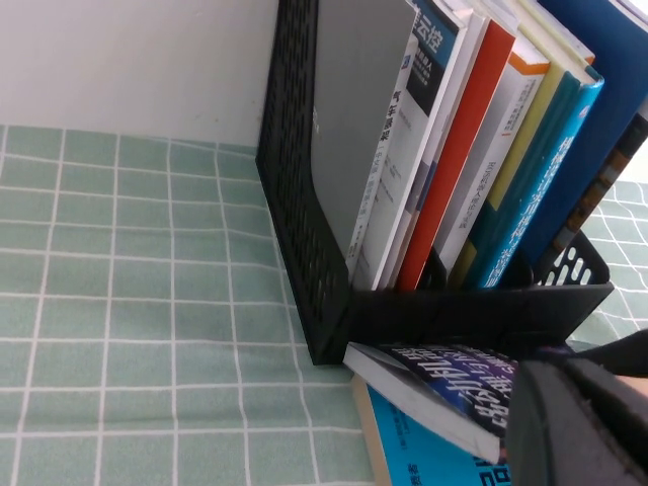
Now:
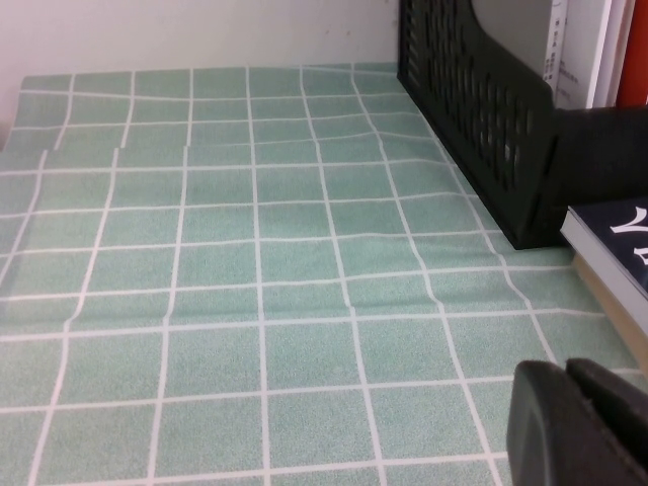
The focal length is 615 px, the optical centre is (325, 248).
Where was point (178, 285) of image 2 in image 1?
[32, 384]
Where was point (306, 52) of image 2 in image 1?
[176, 127]
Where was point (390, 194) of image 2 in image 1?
[227, 299]
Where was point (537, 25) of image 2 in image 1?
[346, 223]
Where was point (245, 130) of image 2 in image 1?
[109, 207]
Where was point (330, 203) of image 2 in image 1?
[175, 303]
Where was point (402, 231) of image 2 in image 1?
[230, 339]
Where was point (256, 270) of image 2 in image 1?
[102, 373]
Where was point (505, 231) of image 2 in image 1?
[309, 346]
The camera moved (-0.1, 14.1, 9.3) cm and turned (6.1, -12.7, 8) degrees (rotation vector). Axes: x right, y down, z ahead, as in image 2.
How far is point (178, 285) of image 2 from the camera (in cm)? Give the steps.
Match in image 1: (32, 384)
Lens distortion: small
Corrected for the turn = (32, 384) rotated by (-6.1, 12.7, -8) degrees = (204, 471)
Shift in y = 471 - 285 = 186 px
Pixels from centre = 471 - 248 = 223 px
Depth = (focal length * move down - pixels from centre * move ahead) / shift = (615 * 14.1 - 223 * 9.3) / 186 = (8671.5 - 2073.9) / 186 = 6597.6 / 186 = 35.5 cm
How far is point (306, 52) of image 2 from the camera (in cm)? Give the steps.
Match in image 1: (176, 127)
Lens distortion: small
Corrected for the turn = (176, 127) rotated by (-6.1, 12.7, -8) degrees = (306, 208)
Shift in y = 208 - 52 = 156 px
Pixels from centre = 208 - 248 = -40 px
Depth = (focal length * move down - pixels from centre * move ahead) / shift = (615 * 14.1 - (-40) * 9.3) / 156 = (8671.5 - (-372)) / 156 = 9043.5 / 156 = 58.0 cm
